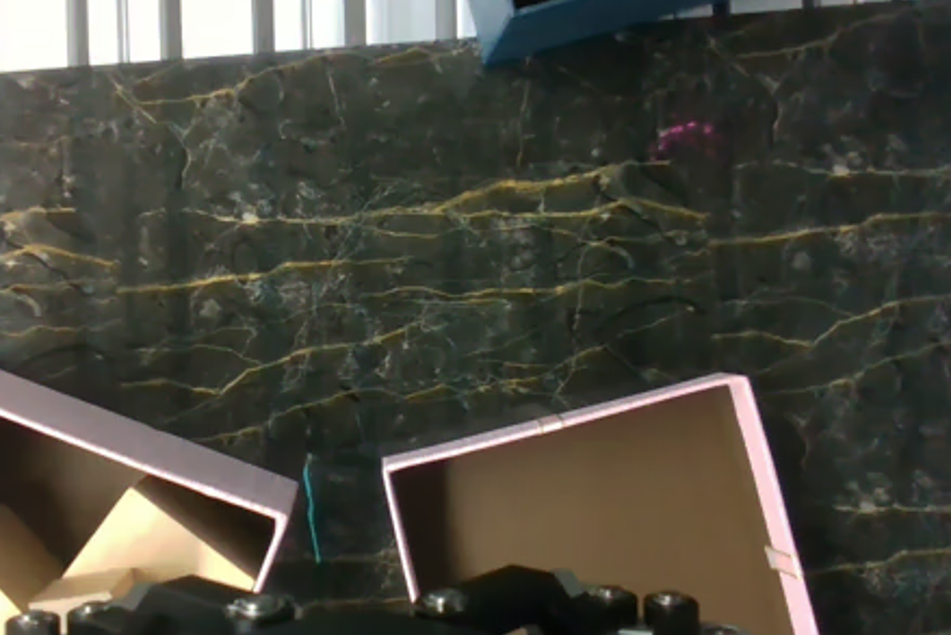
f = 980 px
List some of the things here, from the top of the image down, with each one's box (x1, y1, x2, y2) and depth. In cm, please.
1. light wooden block: [65, 490, 256, 589]; 36.6 cm
2. light wooden block: [30, 568, 134, 626]; 33.6 cm

